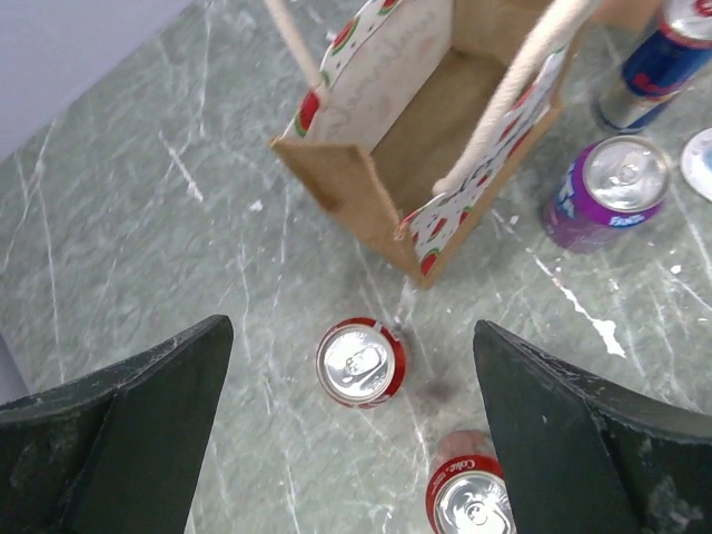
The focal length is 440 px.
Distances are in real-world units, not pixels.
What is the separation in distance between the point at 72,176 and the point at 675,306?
0.646 metres

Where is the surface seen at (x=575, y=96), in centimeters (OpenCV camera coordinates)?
(21.4, -16.8, 41.8)

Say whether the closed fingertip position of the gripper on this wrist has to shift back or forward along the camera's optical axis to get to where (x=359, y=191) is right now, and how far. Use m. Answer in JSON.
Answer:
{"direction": "forward", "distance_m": 0.181}

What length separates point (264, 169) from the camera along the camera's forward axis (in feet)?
1.534

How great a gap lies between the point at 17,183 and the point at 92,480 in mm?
609

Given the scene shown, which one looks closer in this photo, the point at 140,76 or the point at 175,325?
the point at 175,325

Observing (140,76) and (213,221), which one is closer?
(213,221)

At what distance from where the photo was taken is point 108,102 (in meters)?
0.523

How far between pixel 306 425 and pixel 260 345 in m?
0.090

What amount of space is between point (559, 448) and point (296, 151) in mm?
267

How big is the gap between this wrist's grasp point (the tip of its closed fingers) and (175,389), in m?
0.066

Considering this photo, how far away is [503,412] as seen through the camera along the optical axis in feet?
0.387

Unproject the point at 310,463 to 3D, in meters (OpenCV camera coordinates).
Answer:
(-0.041, 0.182, 0.407)

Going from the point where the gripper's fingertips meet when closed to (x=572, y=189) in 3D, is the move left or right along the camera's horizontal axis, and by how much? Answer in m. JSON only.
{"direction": "right", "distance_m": 0.153}

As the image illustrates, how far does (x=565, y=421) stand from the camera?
0.086 meters

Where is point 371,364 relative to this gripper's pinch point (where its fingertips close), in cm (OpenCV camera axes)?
(1.0, 4.6, 14.9)

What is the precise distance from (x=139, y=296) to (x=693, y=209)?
21.54 inches

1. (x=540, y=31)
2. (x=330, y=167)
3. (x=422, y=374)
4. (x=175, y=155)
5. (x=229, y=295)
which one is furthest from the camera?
(x=175, y=155)

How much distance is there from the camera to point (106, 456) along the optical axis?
72 millimetres

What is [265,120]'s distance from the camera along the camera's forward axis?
0.478 meters

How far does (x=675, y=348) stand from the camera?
1.201 ft

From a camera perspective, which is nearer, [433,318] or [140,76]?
[433,318]

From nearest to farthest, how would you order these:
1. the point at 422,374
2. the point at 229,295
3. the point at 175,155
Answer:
the point at 422,374
the point at 229,295
the point at 175,155

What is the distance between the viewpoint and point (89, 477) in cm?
6.7

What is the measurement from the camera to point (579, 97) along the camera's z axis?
1.368 feet

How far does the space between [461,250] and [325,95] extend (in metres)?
0.191

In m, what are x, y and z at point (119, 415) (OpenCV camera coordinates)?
(-0.041, 0.026, 0.076)
